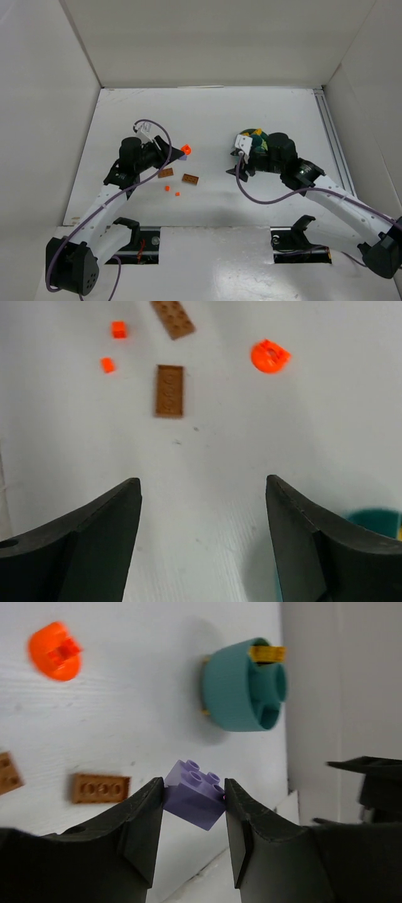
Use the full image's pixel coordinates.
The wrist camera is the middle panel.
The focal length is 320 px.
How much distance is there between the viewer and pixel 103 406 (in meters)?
0.360

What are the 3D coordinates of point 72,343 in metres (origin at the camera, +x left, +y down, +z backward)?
(0.152, -0.128, -0.375)

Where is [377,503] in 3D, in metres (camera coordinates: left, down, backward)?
(-0.215, 0.063, -0.375)

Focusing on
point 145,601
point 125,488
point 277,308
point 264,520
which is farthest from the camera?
point 277,308

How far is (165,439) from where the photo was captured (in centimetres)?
36.0

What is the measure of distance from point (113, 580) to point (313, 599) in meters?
0.067

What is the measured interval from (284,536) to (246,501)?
0.802ft

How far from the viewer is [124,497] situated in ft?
0.406

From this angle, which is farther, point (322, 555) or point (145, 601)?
point (145, 601)

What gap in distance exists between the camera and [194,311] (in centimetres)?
40.9

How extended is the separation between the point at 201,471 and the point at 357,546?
11.50 inches

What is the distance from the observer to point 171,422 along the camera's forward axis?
36.6 centimetres

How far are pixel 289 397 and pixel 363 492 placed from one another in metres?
0.148

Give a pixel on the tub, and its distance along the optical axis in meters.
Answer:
[391,525], 0.277 meters

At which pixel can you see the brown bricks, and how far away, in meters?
(169, 390), 0.369 meters

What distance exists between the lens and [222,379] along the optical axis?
389mm

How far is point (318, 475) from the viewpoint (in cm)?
37.3

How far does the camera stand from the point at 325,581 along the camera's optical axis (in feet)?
0.231

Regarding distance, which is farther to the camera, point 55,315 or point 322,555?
point 55,315
